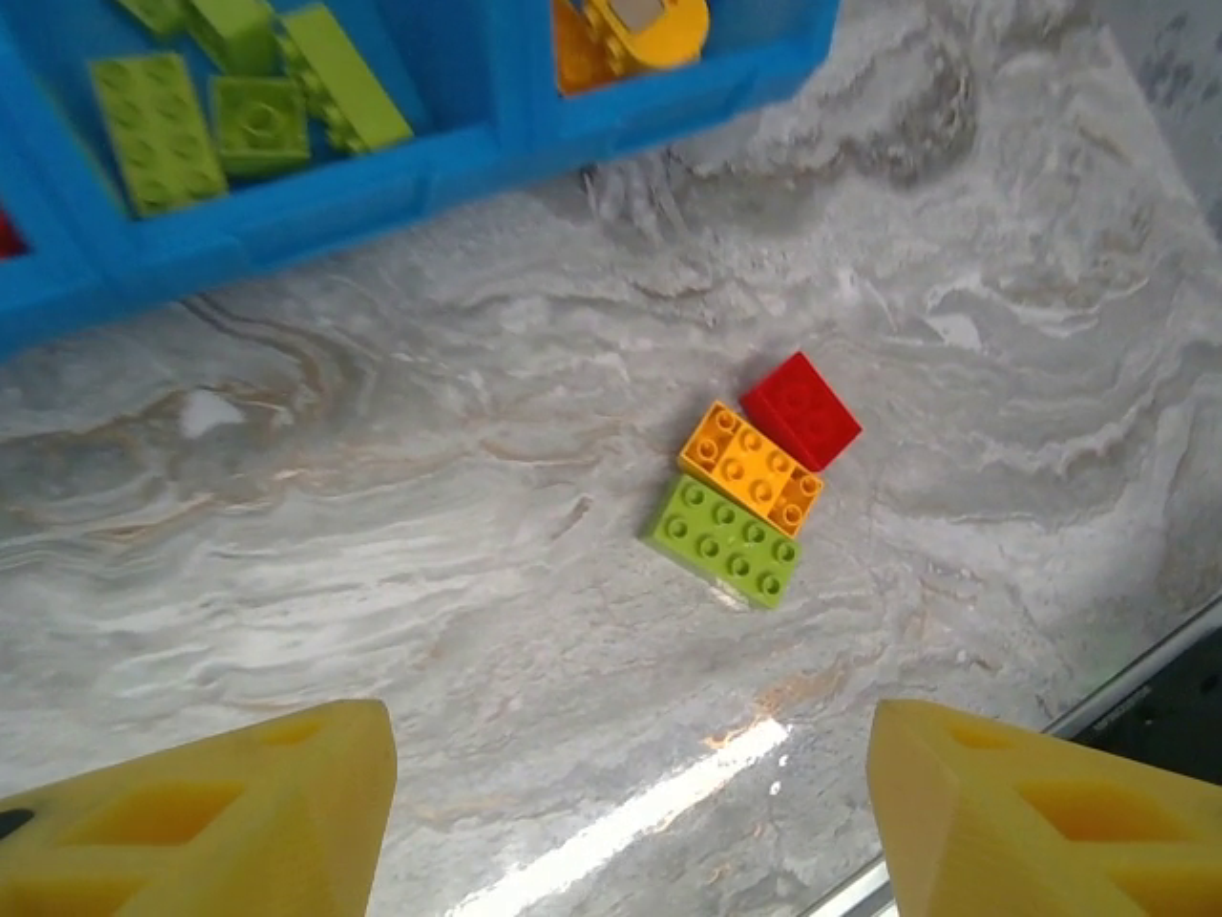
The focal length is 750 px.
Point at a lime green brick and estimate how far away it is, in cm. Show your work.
Position in the image: (346, 96)
Edge pixels: (308, 103), (365, 65)
Size in the image = √((365 - 308)² + (103 - 65)²) = 69 px
Actual size ≈ 2.8 cm
Depth = focal length × actual size / size in the image = 750 × 2.8 / 69 = 30.4 cm
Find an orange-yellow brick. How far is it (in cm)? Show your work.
Position in the image: (728, 453)
Edge pixels: (696, 432), (810, 505)
Size in the image = √((810 - 696)² + (505 - 432)²) = 135 px
Actual size ≈ 6.1 cm
Depth = focal length × actual size / size in the image = 750 × 6.1 / 135 = 33.9 cm
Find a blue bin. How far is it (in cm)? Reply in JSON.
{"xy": [464, 65], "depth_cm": 27.2}
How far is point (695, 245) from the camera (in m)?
0.363
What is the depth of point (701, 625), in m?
0.330
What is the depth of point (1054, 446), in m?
0.408
